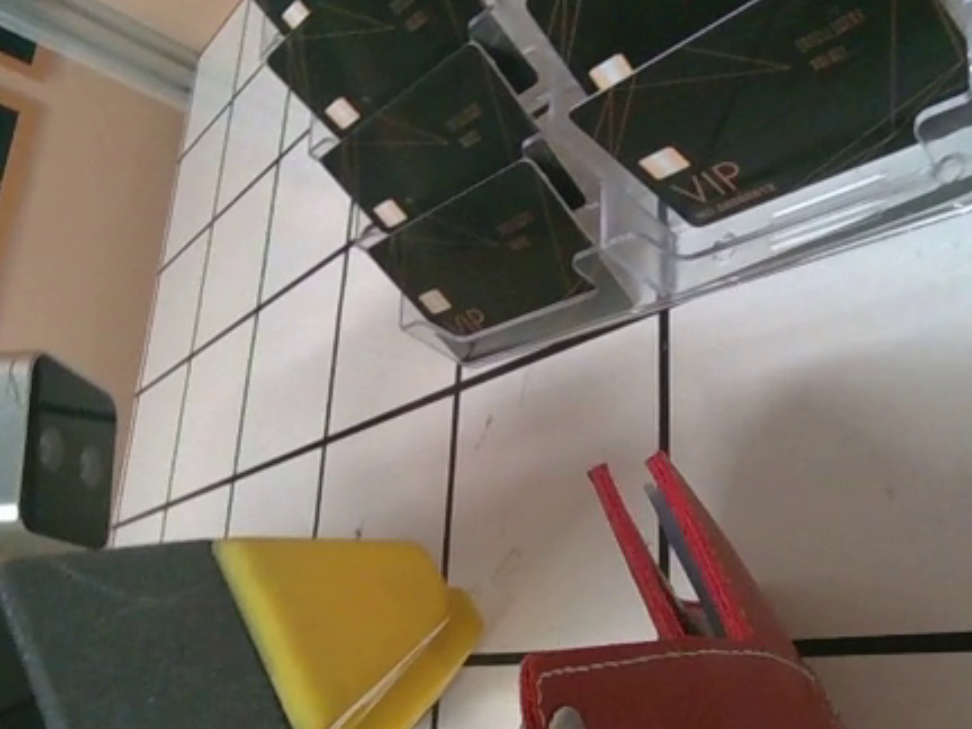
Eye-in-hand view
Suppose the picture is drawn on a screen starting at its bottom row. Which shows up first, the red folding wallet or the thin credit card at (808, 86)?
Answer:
The red folding wallet
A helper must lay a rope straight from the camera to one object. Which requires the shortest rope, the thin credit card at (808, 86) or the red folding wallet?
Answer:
The red folding wallet
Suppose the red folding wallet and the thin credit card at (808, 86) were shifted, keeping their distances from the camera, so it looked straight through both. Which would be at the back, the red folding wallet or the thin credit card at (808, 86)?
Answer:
The thin credit card
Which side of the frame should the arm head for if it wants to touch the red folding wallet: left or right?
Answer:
Right
